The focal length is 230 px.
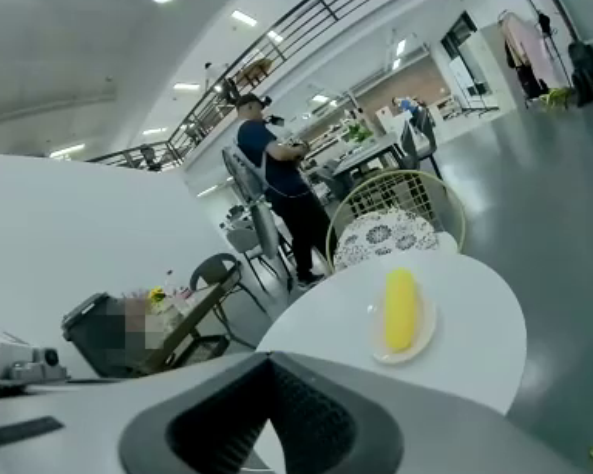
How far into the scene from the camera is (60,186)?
5.994ft

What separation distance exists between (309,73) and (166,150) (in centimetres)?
386.8

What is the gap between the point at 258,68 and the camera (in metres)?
4.184

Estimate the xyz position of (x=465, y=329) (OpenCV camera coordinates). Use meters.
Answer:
(0.235, 0.124, 0.275)

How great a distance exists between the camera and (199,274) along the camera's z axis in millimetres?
2254

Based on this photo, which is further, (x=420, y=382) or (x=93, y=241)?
(x=93, y=241)

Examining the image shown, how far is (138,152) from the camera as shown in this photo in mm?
4726

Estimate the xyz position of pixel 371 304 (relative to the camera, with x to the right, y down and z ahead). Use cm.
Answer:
(14.7, 13.1, 43.8)

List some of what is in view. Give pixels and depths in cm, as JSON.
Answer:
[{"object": "corn", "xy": [399, 309], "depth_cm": 33.6}]

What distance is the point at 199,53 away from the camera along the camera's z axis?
384.1cm

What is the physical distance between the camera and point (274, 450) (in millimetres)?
249

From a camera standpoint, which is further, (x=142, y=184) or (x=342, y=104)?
(x=342, y=104)

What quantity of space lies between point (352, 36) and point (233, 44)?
238.2 centimetres

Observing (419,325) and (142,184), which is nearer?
(419,325)

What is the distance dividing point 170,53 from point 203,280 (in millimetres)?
4541

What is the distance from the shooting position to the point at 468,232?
1605 millimetres

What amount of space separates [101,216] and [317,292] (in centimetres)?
272.7

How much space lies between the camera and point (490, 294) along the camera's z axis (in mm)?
293
